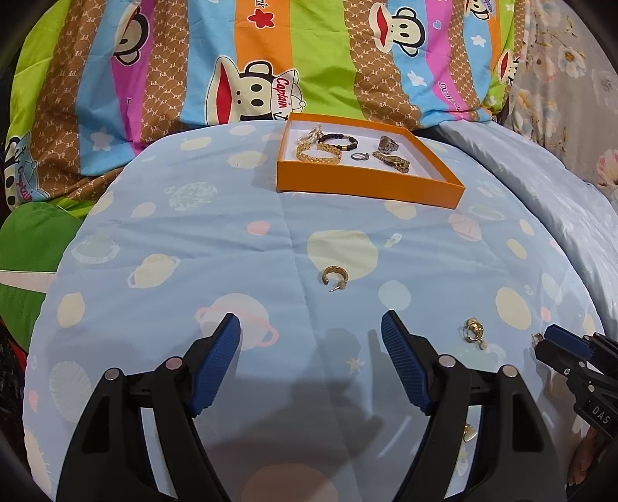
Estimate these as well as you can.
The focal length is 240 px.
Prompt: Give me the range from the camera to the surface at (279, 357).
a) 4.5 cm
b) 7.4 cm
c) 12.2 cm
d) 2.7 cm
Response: c)

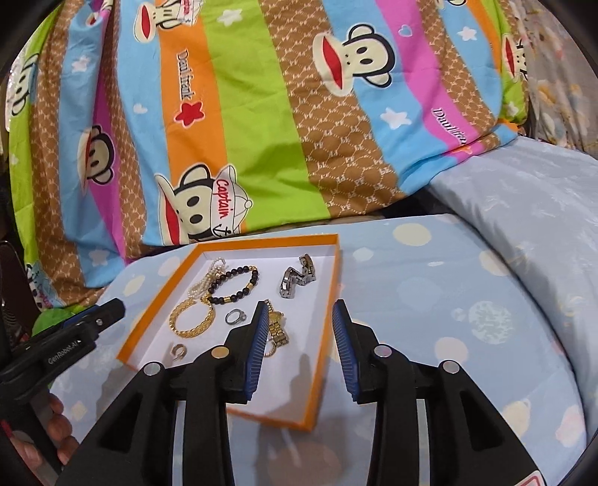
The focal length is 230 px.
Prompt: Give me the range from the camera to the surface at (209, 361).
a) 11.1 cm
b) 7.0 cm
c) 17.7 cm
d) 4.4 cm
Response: b)

